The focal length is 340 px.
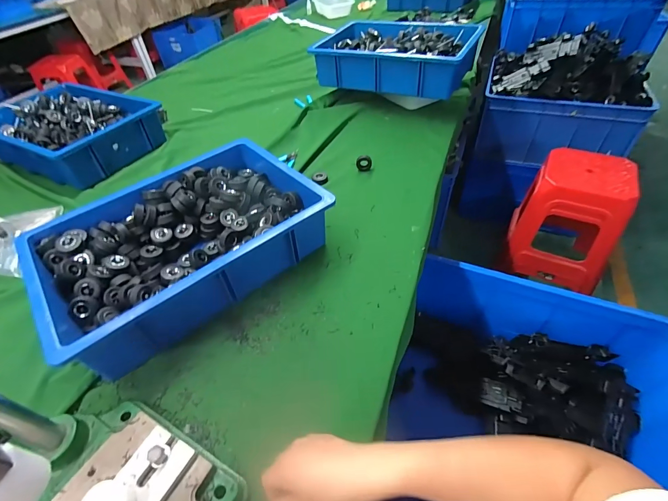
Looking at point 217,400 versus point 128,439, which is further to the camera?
point 217,400

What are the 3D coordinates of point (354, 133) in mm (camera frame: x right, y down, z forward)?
(55, -316, 927)

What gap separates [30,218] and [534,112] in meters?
1.58

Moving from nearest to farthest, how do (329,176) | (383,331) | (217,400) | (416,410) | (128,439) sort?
(128,439)
(217,400)
(383,331)
(329,176)
(416,410)

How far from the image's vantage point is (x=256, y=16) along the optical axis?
2.11m

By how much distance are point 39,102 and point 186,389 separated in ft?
2.97

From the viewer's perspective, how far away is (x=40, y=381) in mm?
499

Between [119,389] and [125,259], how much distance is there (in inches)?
8.58

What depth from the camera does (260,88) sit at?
1193 millimetres

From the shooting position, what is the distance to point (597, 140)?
1.28 metres

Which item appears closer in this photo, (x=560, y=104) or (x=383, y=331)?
(x=383, y=331)

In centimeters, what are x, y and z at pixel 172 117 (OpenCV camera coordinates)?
(-50.1, -41.2, 106.8)

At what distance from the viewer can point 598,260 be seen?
3.793ft

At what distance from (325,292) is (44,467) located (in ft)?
1.29

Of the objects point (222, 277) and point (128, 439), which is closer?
point (128, 439)

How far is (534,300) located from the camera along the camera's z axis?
0.80 metres

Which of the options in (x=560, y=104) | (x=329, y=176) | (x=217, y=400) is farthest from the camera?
(x=560, y=104)

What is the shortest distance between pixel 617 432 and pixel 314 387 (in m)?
0.66

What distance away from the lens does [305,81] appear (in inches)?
46.73

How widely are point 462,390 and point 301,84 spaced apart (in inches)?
42.04

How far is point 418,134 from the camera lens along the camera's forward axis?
0.90m

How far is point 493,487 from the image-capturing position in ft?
0.98

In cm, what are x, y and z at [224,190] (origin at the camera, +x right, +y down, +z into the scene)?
(-21.2, -11.7, 66.3)
